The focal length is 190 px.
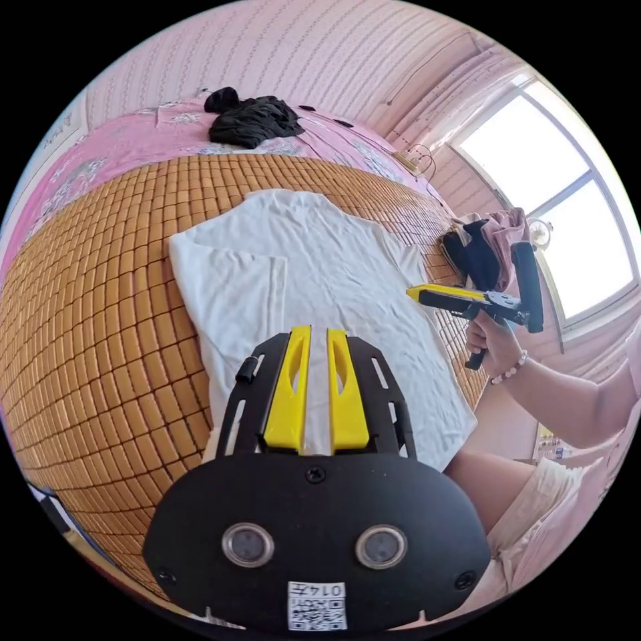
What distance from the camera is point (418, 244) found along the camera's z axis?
1.517ft

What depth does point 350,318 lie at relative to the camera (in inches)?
10.59

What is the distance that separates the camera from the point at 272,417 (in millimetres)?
66

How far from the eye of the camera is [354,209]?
37.8 centimetres

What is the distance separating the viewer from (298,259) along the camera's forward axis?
0.867ft

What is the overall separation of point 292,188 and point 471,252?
54.4 centimetres

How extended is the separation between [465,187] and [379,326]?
176.2cm

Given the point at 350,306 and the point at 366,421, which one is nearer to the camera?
the point at 366,421

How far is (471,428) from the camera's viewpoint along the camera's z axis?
318 millimetres

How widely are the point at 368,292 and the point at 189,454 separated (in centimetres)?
32.7

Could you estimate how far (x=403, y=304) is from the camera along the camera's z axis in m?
0.334

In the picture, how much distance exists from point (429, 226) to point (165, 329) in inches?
31.02

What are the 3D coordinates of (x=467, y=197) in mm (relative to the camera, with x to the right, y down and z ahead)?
(1195, -1069, 1050)

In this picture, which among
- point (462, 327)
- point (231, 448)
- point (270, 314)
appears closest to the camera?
point (231, 448)

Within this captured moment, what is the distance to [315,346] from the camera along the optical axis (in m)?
0.235

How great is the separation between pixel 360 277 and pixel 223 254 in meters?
0.216

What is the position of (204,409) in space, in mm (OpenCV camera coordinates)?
(-121, 84, 158)

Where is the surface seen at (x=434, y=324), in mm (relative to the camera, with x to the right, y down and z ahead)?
(238, -6, 361)

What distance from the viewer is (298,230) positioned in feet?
0.921

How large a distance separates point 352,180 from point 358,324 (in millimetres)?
444

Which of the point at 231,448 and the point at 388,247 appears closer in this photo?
the point at 231,448

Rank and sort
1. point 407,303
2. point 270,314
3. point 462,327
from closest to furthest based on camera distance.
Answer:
point 270,314 < point 407,303 < point 462,327
